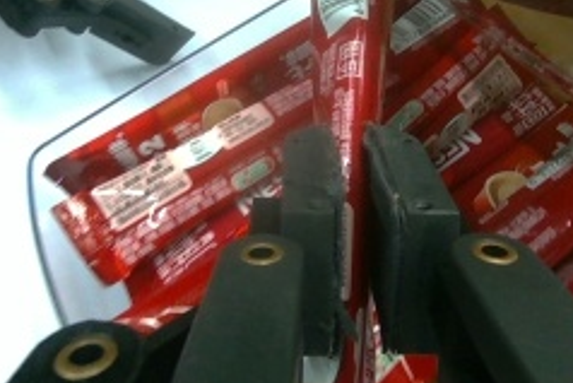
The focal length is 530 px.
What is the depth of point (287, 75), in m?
0.163
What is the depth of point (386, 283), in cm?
7.8
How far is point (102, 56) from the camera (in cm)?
25.0
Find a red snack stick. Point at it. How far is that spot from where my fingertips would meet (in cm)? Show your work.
Where the fingertips would meet: pixel (339, 163), depth ~ 11.2 cm
Red snack stick: pixel (270, 66), depth ~ 16.0 cm
Ahead = object depth - fingertip depth = 16.0 - 11.2 = 4.8 cm
Right of the fingertips ~ -1.7 cm
Down from the fingertips ~ -2.7 cm
Distance = sqrt(ahead**2 + right**2 + down**2) = sqrt(4.8**2 + (-1.7)**2 + (-2.7)**2) = 5.8 cm
